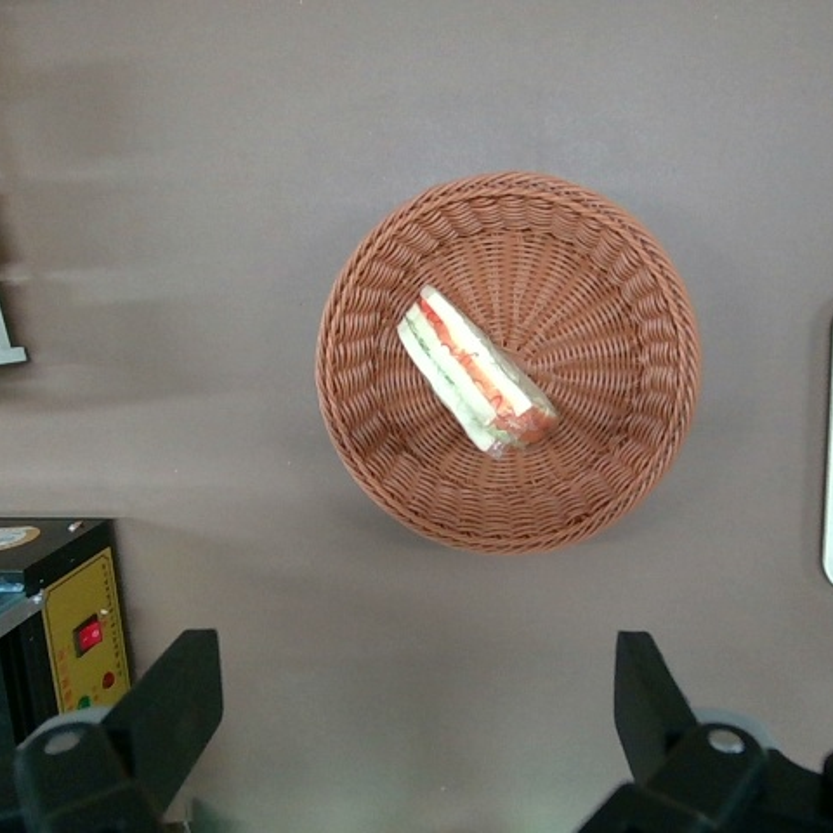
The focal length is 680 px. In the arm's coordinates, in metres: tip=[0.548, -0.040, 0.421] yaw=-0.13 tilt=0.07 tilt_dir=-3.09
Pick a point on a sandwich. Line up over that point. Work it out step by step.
Sandwich: at (472, 368)
Where the gripper would land: (482, 425)
Offset right in the picture ≈ -0.008 m
Offset up in the picture ≈ 0.035 m
Picture right, in the arm's axes = (cos(yaw), sin(yaw)) = (cos(-0.13), sin(-0.13)) = (0.992, -0.130)
Picture up, in the arm's axes = (-sin(yaw), cos(yaw)) = (0.130, 0.992)
Move = offset right × picture right + offset up × picture up = -0.008 × (0.992, -0.130) + 0.035 × (0.130, 0.992) = (-0.003, 0.036) m
New position = tip + move = (0.548, -0.040) + (-0.003, 0.036) = (0.545, -0.004) m
Length of the move = √((-0.003)² + 0.036²) = 0.036 m
Lined up before the move (within 0.02 m)? 0.036 ≥ 0.02, so no
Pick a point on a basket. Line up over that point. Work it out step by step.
Basket: at (608, 280)
Where the gripper would land: (482, 425)
Offset right in the picture ≈ 0.096 m
Offset up in the picture ≈ 0.098 m
Picture right, in the arm's axes = (cos(yaw), sin(yaw)) = (cos(-0.13), sin(-0.13)) = (0.992, -0.130)
Picture up, in the arm's axes = (-sin(yaw), cos(yaw)) = (0.130, 0.992)
Move = offset right × picture right + offset up × picture up = 0.096 × (0.992, -0.130) + 0.098 × (0.130, 0.992) = (0.108, 0.085) m
New position = tip + move = (0.548, -0.040) + (0.108, 0.085) = (0.656, 0.045) m
Length of the move = √(0.108² + 0.085²) = 0.137 m
Lined up before the move (within 0.02 m)? 0.137 ≥ 0.02, so no
